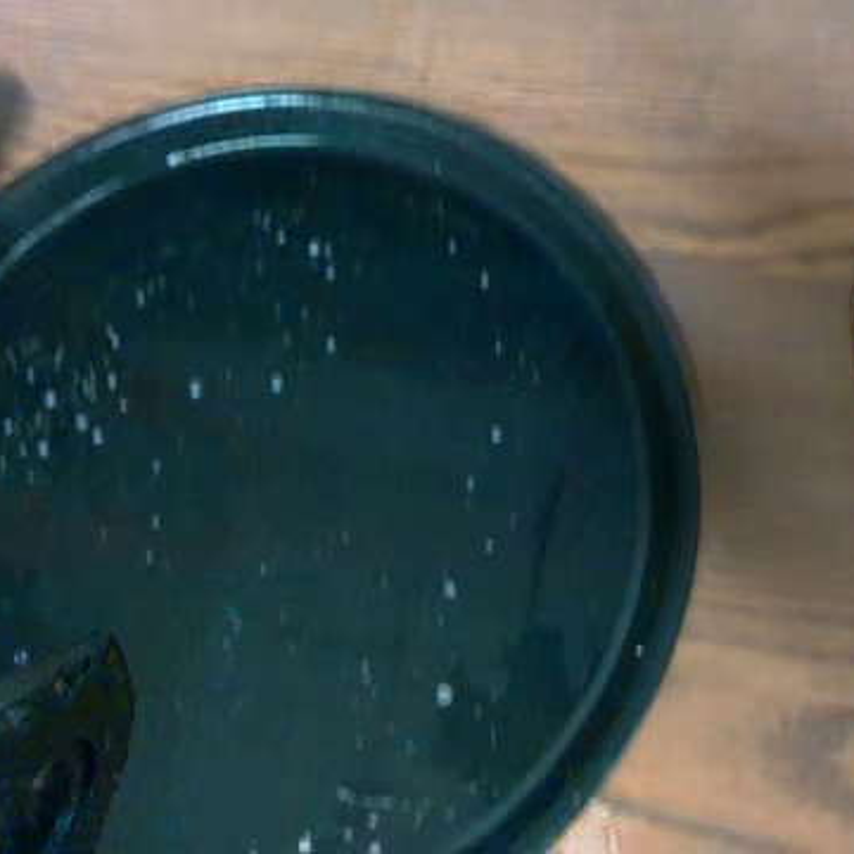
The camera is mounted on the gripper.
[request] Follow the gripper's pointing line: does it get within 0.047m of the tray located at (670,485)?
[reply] nope
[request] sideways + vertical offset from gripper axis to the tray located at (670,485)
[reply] 6.5cm to the right, 7.7cm down.
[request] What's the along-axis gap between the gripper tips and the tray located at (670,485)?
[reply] Roughly 19.4cm.
